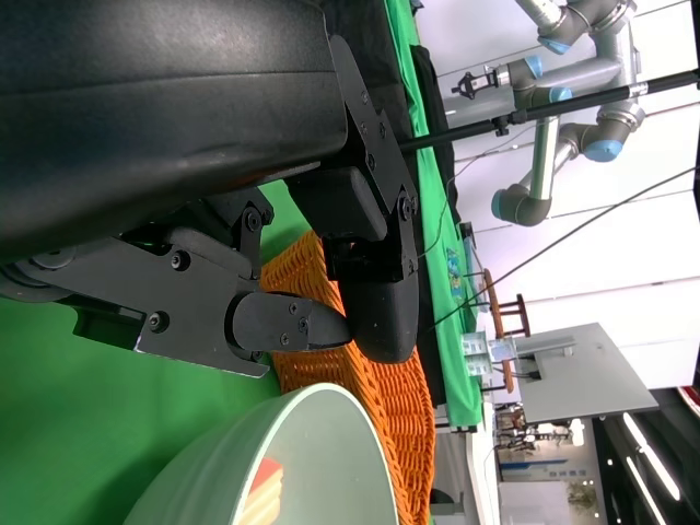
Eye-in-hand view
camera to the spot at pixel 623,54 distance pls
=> Close to 140 cm.
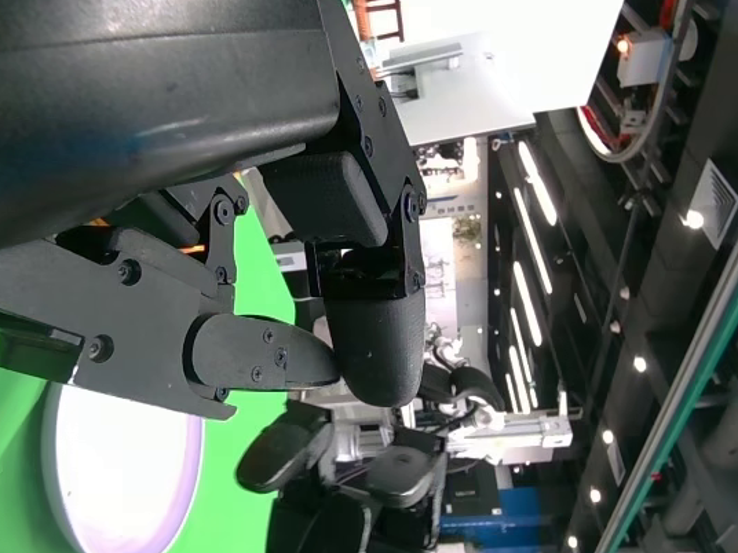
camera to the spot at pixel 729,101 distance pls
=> Close to 352 cm.
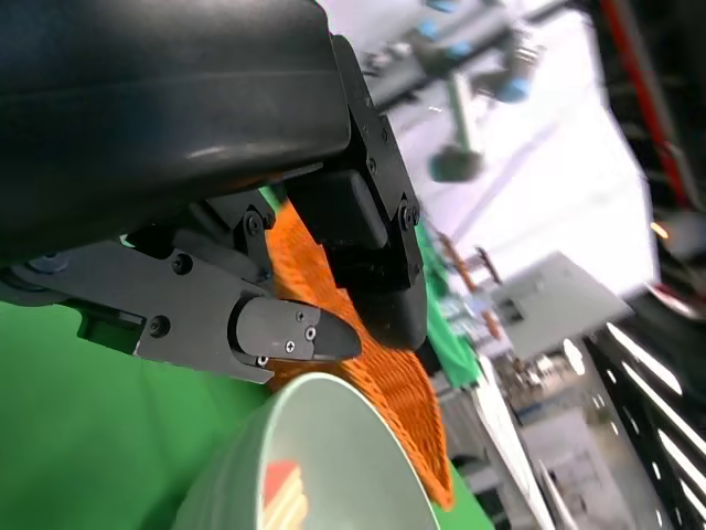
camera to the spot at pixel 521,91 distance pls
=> Close to 155 cm.
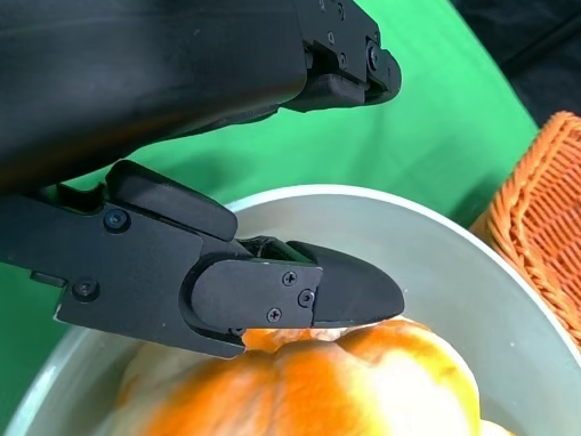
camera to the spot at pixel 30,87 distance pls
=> Close to 6 cm.
